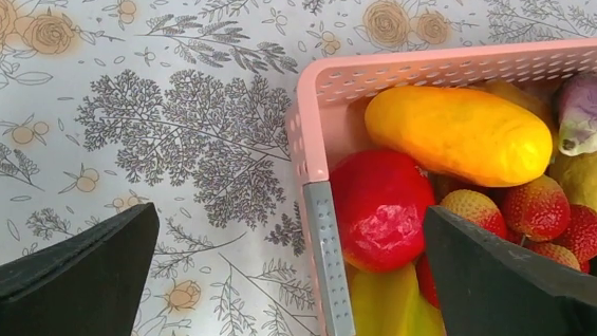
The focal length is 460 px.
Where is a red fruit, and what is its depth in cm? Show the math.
Pixel: (380, 185)
Endpoints: (374, 150), (396, 267)
Span in the image = √((396 - 374)² + (267 - 150)²) = 119 px
True span ≈ 6.9 cm
Distance from the camera = focal length · true span / span in the image = 460 · 6.9 / 119 = 26.7 cm
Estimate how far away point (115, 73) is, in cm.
29.4
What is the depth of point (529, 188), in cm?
26.0
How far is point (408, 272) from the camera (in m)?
0.274
